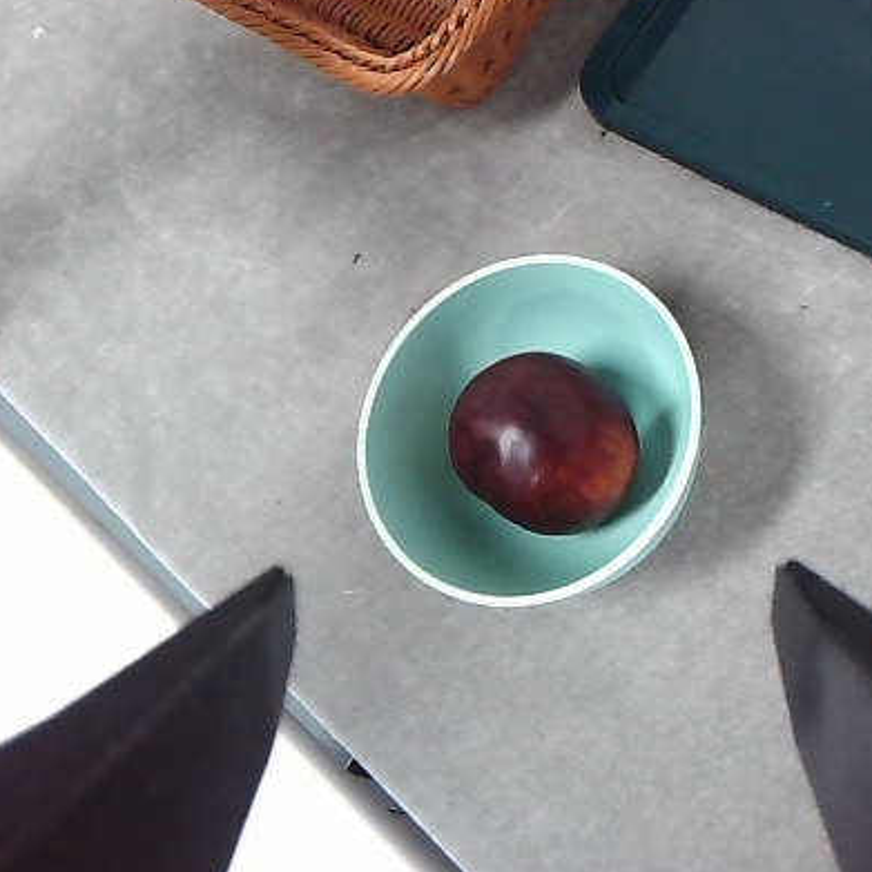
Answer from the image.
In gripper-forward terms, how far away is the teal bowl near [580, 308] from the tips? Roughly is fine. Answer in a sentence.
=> The teal bowl is 236 mm ahead.
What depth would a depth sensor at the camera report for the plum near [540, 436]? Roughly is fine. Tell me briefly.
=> Around 321 mm.
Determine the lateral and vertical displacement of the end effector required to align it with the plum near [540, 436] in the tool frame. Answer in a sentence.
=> The gripper should go 3 mm to the right and 68 mm down.
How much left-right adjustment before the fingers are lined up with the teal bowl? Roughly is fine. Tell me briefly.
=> Around 18 mm to the right.
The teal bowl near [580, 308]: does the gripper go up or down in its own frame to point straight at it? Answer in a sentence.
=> It's down.
